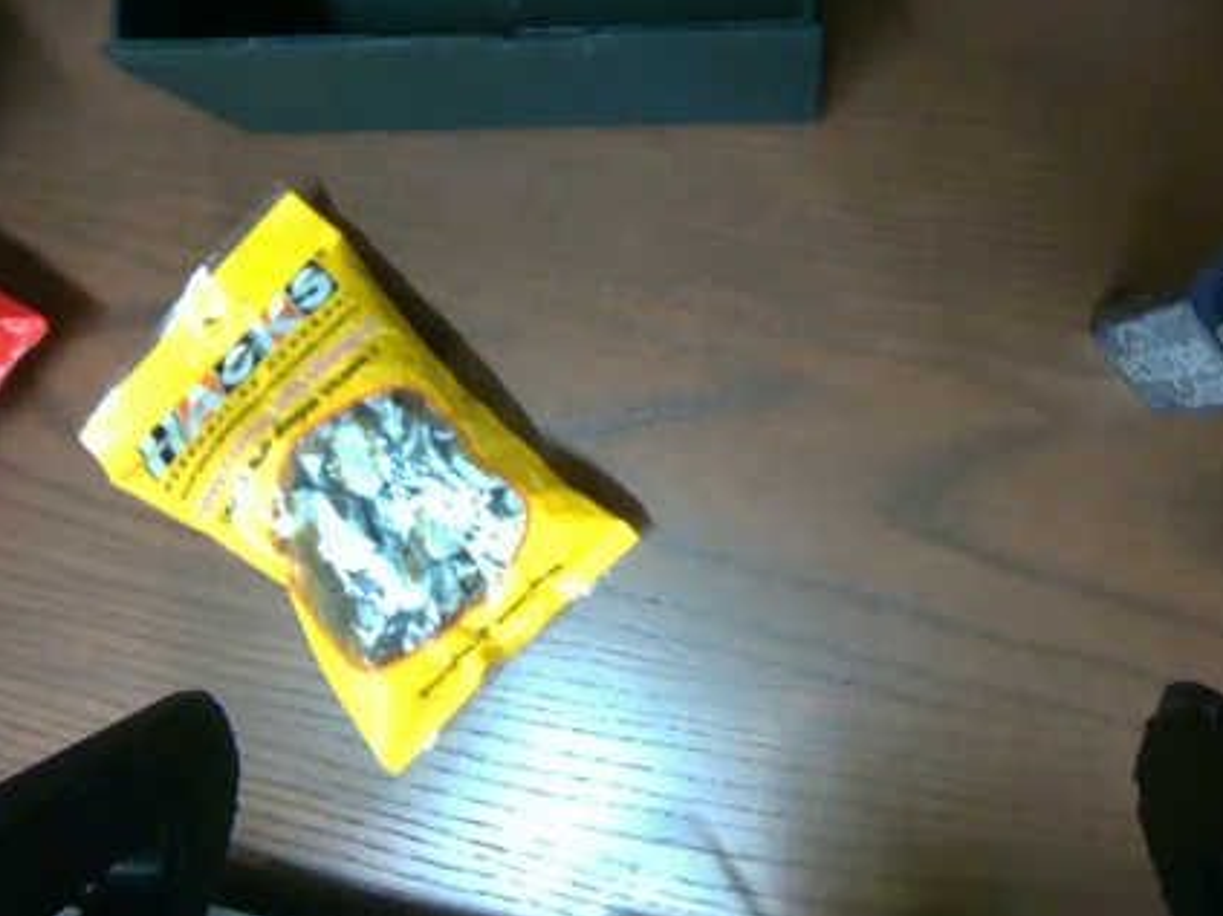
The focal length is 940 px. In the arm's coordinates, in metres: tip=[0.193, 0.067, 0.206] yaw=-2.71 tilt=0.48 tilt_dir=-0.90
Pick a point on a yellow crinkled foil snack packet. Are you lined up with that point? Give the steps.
Yellow crinkled foil snack packet: at (287, 429)
Where the gripper would land: (764, 545)
Gap right in the image ≈ -0.150 m
Gap up in the image ≈ 0.037 m
Image right, in the arm's axes = (cos(yaw), sin(yaw)) = (cos(-2.71), sin(-2.71)) = (-0.908, -0.418)
Image up, in the arm's axes = (-sin(yaw), cos(yaw)) = (0.418, -0.908)
Move = gap right * image right + gap up * image up = -0.150 * (-0.908, -0.418) + 0.037 * (0.418, -0.908) = (0.152, 0.029) m
Target = tip + move = (0.193, 0.067) + (0.152, 0.029) = (0.345, 0.096) m
Length of the move = sqrt(0.152^2 + 0.029^2) = 0.155 m
Lined up (within 0.02 m)? 0.155 >= 0.02, so no
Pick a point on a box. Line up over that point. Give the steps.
Box: at (319, 13)
Where the gripper would land: (764, 545)
Gap right in the image ≈ -0.155 m
Gap up in the image ≈ 0.184 m
Image right, in the arm's axes = (cos(yaw), sin(yaw)) = (cos(-2.71), sin(-2.71)) = (-0.908, -0.418)
Image up, in the arm's axes = (-sin(yaw), cos(yaw)) = (0.418, -0.908)
Move = gap right * image right + gap up * image up = -0.155 * (-0.908, -0.418) + 0.184 * (0.418, -0.908) = (0.218, -0.102) m
Target = tip + move = (0.193, 0.067) + (0.218, -0.102) = (0.411, -0.035) m
Length of the move = sqrt(0.218^2 + (-0.102)^2) = 0.241 m
Lined up before moving (within 0.02 m)? 0.241 >= 0.02, so no
